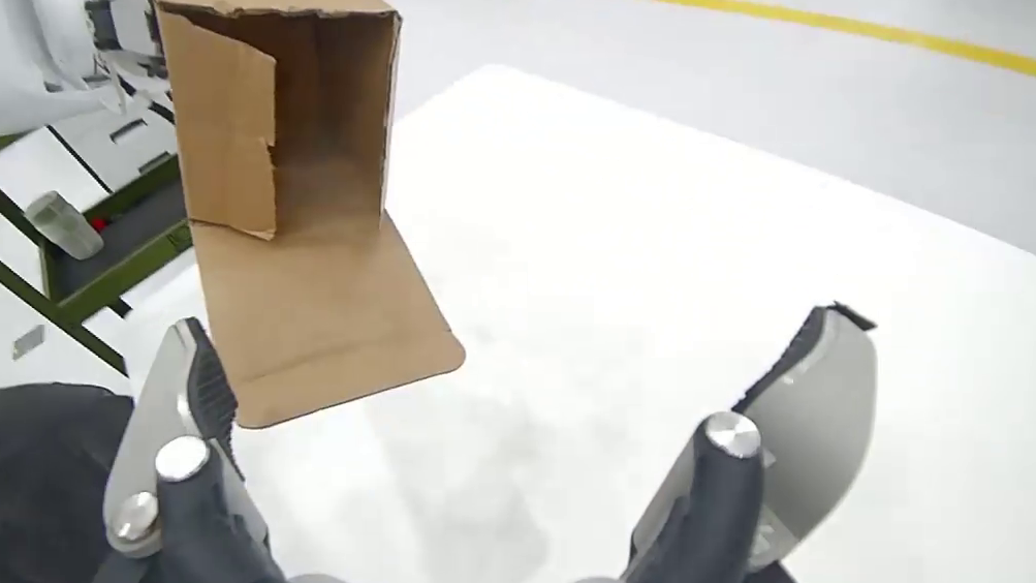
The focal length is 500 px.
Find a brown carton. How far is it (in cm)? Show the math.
Location: (322, 309)
Endpoints: (185, 194), (386, 156)
Span in pixels = √((386 − 185)² + (194 − 156)²) = 205 px
Real span ≈ 7.7 cm
Distance = focal length × real span / span in pixels = 500 × 7.7 / 205 = 18.8 cm
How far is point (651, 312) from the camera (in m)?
0.377
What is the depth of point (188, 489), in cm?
7.5
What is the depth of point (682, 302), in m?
0.375
